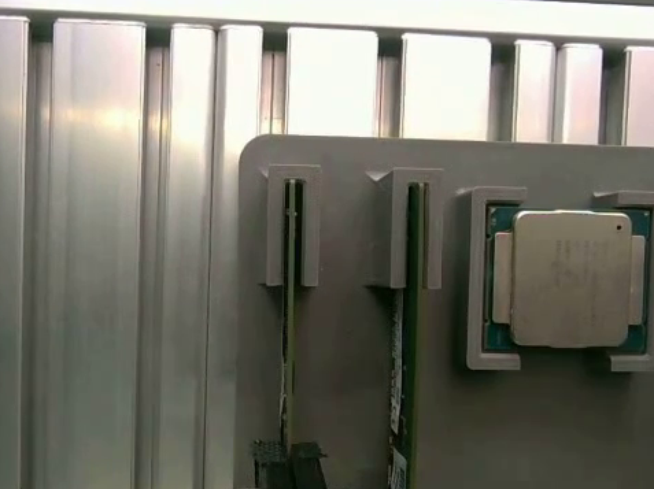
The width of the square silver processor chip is 1.5 inches.
